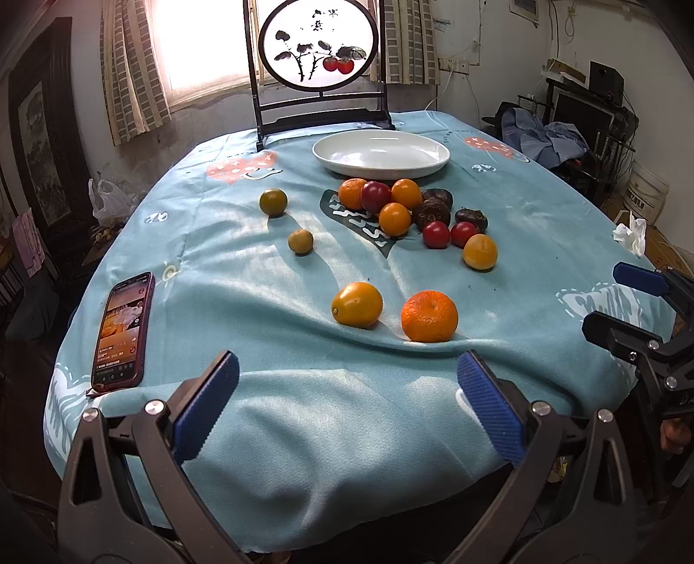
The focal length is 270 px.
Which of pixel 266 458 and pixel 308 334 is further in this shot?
pixel 308 334

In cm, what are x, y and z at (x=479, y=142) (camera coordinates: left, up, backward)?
(-33.2, 33.2, -54.8)

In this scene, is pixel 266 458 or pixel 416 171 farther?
pixel 416 171

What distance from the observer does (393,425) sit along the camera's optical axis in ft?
0.46

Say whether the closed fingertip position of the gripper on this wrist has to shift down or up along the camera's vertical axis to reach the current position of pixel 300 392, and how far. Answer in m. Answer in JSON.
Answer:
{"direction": "down", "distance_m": 0.044}

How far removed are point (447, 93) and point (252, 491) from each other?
63.89 inches

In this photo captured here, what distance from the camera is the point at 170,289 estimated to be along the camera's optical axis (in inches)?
10.06

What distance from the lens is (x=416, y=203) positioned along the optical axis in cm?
30.2

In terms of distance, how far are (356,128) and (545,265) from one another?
633 millimetres

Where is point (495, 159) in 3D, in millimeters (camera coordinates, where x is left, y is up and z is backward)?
(-318, 247, -470)

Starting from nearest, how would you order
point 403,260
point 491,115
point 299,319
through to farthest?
point 299,319 → point 403,260 → point 491,115

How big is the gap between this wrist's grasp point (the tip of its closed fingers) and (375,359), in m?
0.07

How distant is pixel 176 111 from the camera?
36.83 inches

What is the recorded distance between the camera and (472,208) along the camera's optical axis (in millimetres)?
344

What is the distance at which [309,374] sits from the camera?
175 millimetres

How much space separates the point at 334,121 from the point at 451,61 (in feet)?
3.31

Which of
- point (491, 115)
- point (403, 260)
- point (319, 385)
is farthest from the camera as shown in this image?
point (491, 115)

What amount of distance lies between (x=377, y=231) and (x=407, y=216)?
42 millimetres

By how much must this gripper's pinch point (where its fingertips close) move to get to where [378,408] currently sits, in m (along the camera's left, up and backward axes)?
(-0.020, -0.048, -0.020)

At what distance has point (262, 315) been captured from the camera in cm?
22.4

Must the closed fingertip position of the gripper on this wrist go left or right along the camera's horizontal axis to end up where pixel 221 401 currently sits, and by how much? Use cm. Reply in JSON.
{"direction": "left", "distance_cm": 4.8}

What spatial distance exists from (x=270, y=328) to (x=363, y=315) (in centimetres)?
8.2

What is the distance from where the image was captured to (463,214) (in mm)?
297

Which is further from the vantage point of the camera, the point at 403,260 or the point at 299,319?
the point at 403,260

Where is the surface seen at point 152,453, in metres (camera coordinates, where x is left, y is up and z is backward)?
(0.050, -0.046, -0.043)

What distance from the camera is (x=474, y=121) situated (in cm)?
124.6

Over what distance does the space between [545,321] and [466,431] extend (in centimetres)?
12.9
